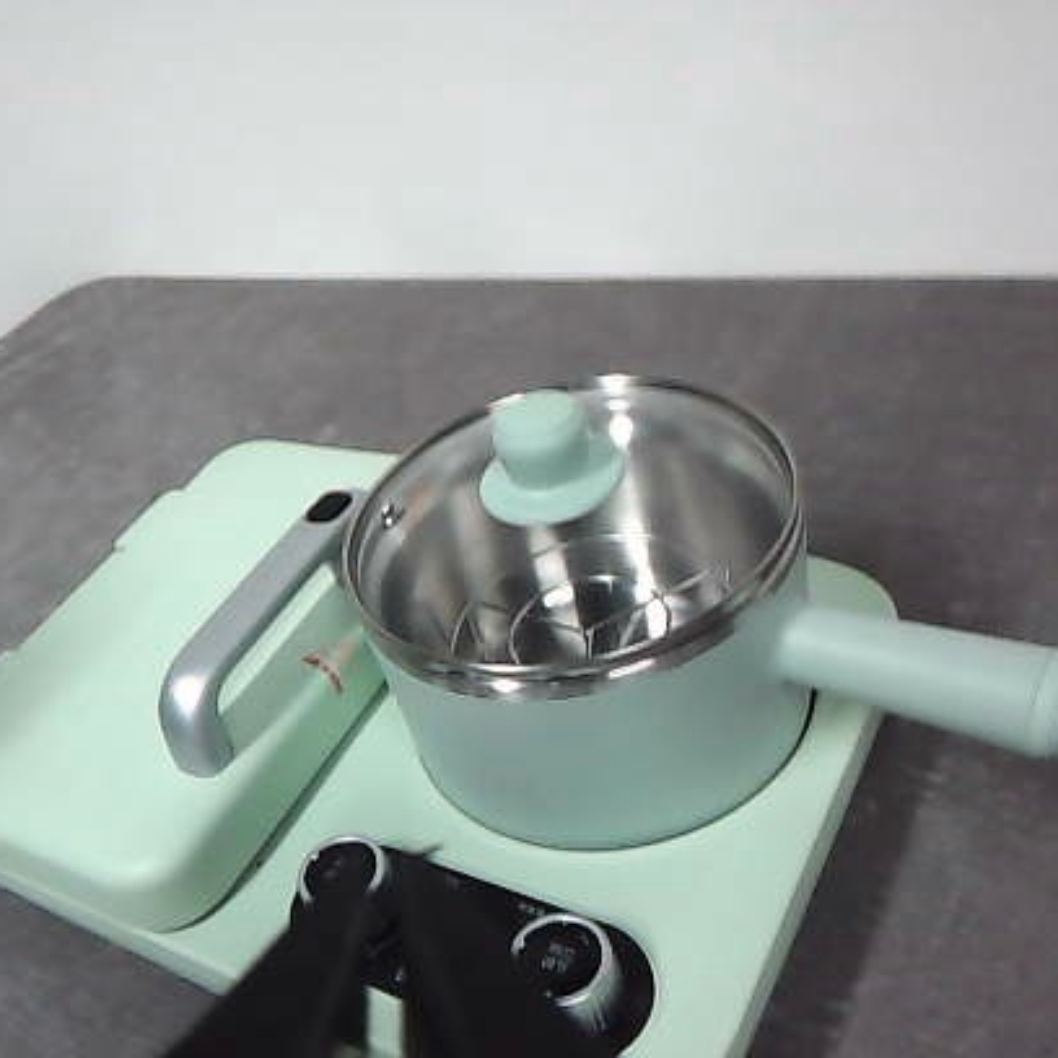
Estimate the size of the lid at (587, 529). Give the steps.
True size ≈ 15.0 cm
Endpoints: (361, 607), (790, 460)
Apparent size = sqrt((790 - 361)^2 + (607 - 460)^2) = 453 px
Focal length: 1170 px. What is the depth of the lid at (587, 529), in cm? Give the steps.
Distance from the camera = focal length * true size / apparent size = 1170 * 15.0 / 453 = 38.7 cm
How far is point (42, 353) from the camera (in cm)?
102.2
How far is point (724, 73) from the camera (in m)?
0.693
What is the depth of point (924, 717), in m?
0.351
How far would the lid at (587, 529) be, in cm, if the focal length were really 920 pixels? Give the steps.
Distance from the camera = focal length * true size / apparent size = 920 * 15.0 / 453 = 30.5 cm
